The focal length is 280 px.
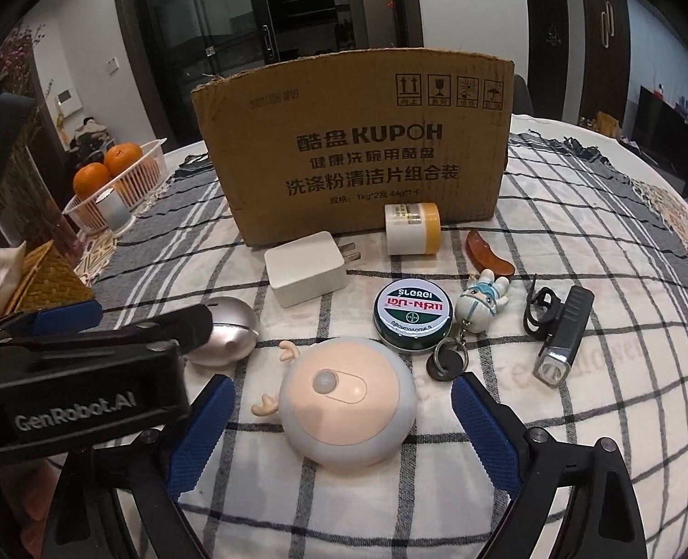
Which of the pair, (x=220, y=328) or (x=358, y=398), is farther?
(x=220, y=328)

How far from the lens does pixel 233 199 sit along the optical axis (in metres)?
0.210

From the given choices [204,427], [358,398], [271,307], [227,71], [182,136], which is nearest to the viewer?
[204,427]

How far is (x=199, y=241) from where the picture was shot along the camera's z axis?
28.0cm

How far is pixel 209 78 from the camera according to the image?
1.196 metres

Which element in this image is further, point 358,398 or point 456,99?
point 456,99

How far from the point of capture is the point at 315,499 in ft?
0.370

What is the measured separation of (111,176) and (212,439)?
517 millimetres

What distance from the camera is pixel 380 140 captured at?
181 millimetres

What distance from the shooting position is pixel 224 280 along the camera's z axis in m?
0.231

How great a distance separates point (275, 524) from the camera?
10.3cm

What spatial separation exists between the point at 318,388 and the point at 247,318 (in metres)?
0.074

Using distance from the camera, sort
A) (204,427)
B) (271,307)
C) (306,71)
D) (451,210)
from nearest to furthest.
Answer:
(204,427) < (306,71) < (271,307) < (451,210)

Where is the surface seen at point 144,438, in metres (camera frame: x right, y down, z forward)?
(-0.061, 0.047, 0.060)

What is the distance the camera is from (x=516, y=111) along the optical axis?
0.566m

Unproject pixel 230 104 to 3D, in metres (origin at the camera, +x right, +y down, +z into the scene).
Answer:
(-0.075, -0.119, 0.153)

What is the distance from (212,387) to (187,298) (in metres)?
0.160

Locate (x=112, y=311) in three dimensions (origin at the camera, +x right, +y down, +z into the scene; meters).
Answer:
(-0.248, 0.030, 0.228)

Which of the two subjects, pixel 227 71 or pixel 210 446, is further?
pixel 227 71

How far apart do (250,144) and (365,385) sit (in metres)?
0.171

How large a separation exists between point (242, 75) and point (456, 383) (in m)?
0.210

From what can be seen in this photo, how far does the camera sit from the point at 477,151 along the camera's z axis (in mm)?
184

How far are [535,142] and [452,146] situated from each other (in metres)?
0.375
